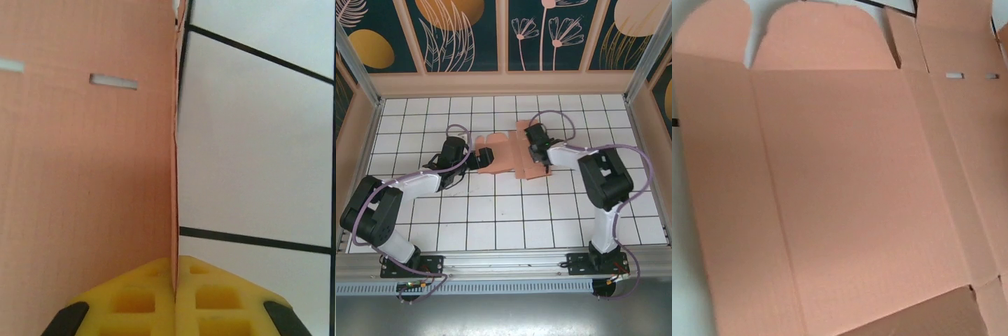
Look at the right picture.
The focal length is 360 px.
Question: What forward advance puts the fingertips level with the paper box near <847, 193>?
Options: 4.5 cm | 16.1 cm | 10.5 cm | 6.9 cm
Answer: 10.5 cm

